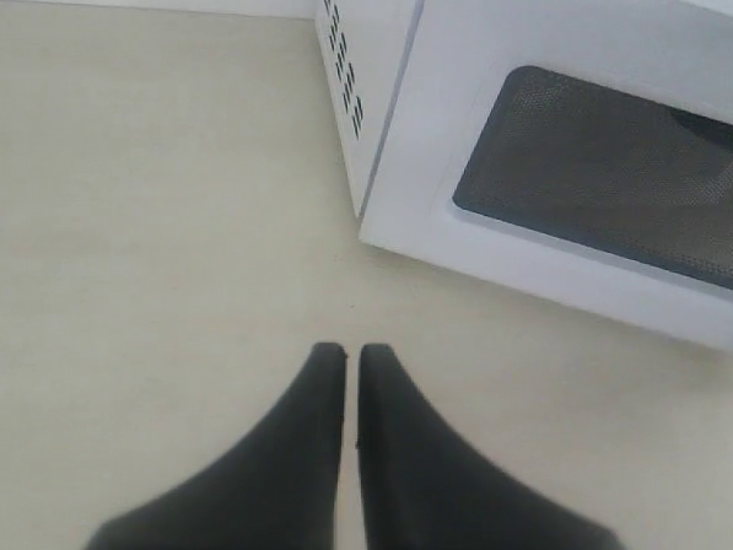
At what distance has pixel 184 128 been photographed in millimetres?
523

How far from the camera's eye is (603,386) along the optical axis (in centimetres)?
45.1

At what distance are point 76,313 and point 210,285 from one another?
0.291ft

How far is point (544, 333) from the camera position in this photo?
18.41 inches

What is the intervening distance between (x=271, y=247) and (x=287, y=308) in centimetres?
5.6

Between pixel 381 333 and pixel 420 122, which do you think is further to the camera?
pixel 381 333

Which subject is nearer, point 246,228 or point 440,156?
point 440,156

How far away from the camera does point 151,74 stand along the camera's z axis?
55.4 cm

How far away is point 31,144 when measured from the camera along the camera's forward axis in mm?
484

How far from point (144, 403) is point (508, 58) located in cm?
29.9

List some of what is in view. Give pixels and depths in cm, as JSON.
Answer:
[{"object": "microwave", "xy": [377, 90], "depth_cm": 40.2}]

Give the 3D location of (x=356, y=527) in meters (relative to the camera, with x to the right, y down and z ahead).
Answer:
(-0.006, 0.150, 0.371)

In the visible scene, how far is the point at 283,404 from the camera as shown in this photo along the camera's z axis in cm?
9.1

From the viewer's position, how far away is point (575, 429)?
0.427 metres

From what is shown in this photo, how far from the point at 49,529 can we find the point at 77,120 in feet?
1.066

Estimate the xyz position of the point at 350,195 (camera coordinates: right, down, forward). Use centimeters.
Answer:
(-1.4, -6.8, 51.3)

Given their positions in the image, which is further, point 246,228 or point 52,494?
point 246,228

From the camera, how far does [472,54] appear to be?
12.67 inches
